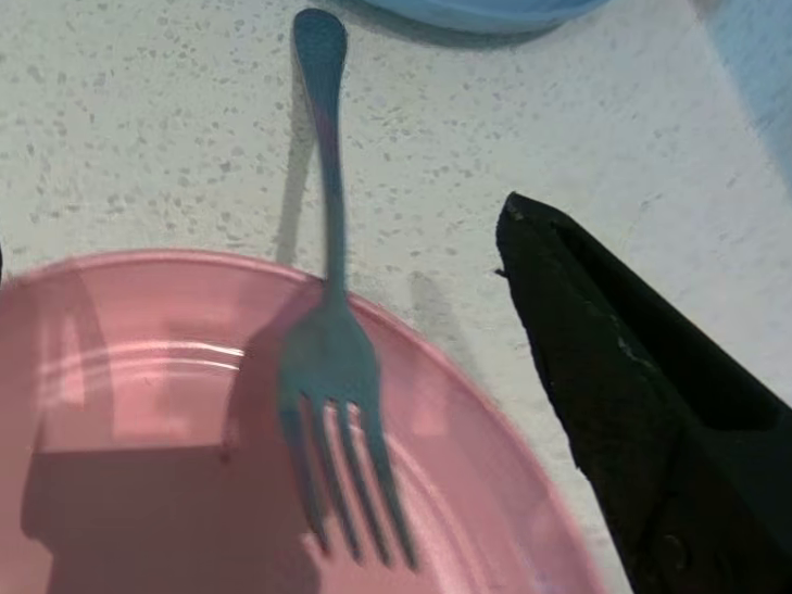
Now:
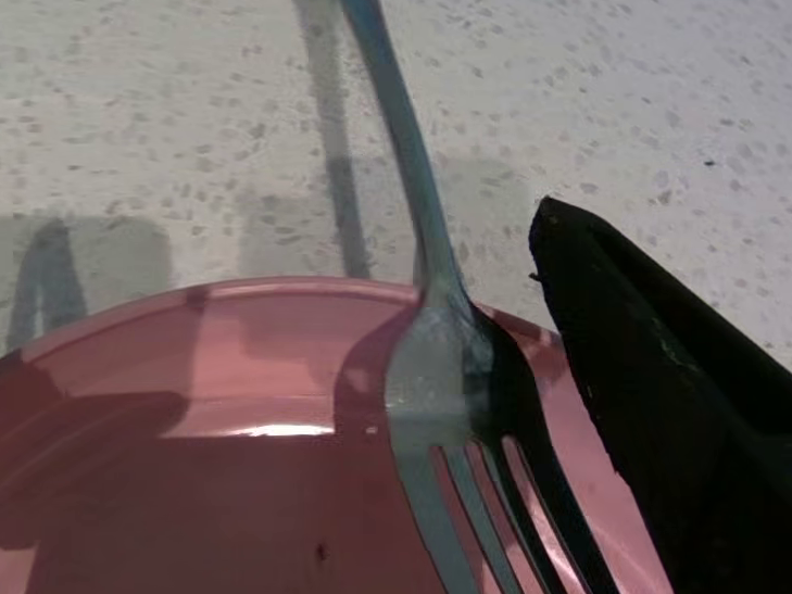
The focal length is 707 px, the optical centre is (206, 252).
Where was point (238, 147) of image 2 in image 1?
[210, 174]
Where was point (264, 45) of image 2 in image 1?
[240, 108]
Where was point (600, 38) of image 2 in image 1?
[476, 152]
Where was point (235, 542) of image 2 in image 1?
[166, 438]
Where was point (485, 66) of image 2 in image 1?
[393, 155]
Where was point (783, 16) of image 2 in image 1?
[602, 164]
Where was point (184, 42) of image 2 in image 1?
[182, 94]
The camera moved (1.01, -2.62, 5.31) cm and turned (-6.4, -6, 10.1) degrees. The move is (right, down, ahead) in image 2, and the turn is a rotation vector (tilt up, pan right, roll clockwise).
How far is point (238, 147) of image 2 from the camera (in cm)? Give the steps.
Same point in image 1: (210, 174)
Lens distortion: small
Corrected for the turn = (210, 174) rotated by (6.4, 6, -10.1) degrees = (264, 86)
Disparity in y = 86 - 147 = -61 px
Pixels from centre = 86 - 252 = -166 px
Depth = (focal length * move down - pixels from centre * move ahead) / disparity = (707 * (-2.62) - (-166) * 5.31) / (-61) = (-1852.34 - (-881.46)) / (-61) = -970.88 / (-61) = 15.9 cm
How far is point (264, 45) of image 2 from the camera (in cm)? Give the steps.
Same point in image 1: (240, 108)
Lens distortion: small
Corrected for the turn = (240, 108) rotated by (6.4, 6, -10.1) degrees = (283, 12)
Disparity in y = 12 - 45 = -33 px
Pixels from centre = 12 - 252 = -240 px
Depth = (focal length * move down - pixels from centre * move ahead) / disparity = (707 * (-2.62) - (-240) * 5.31) / (-33) = (-1852.34 - (-1274.4)) / (-33) = -577.94 / (-33) = 17.5 cm
